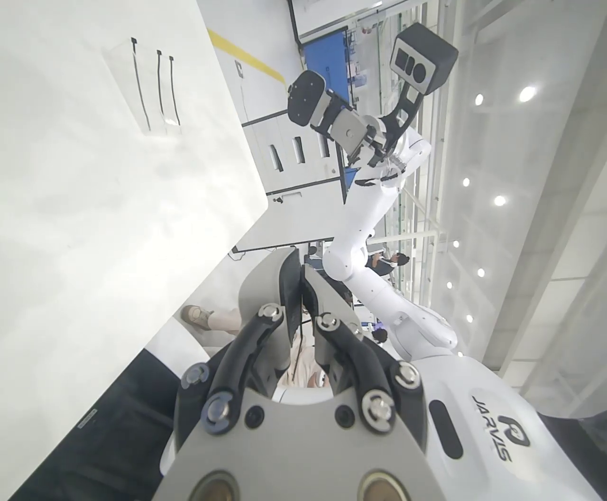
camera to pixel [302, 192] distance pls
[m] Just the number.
1.18
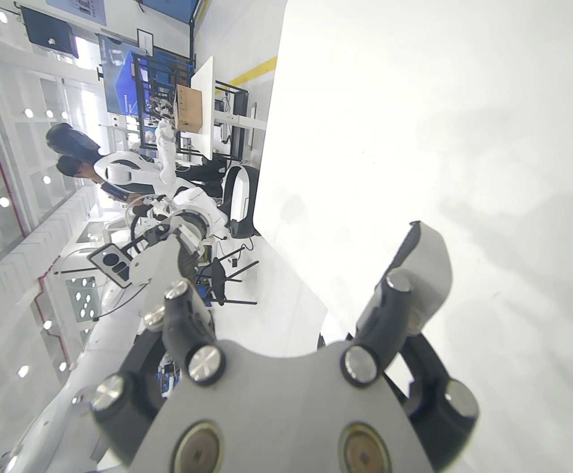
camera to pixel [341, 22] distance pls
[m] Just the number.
0.34
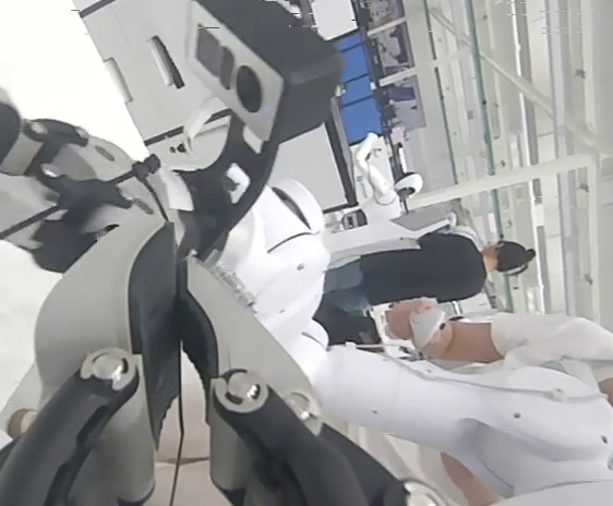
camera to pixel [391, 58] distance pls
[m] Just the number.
4.81
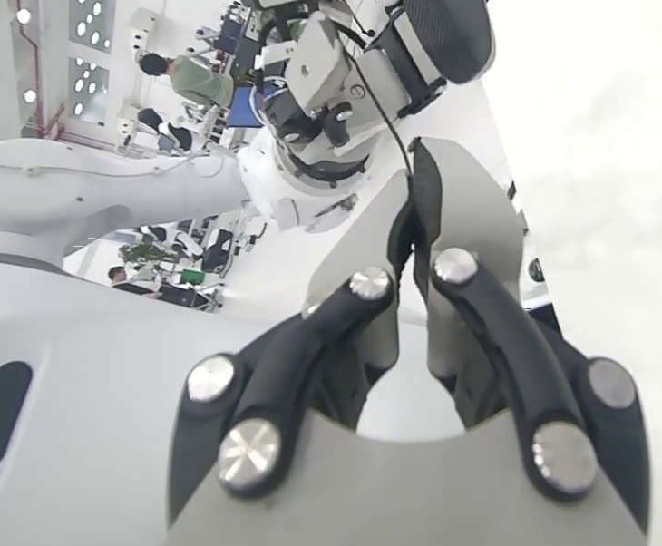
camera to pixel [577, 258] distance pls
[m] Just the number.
0.31
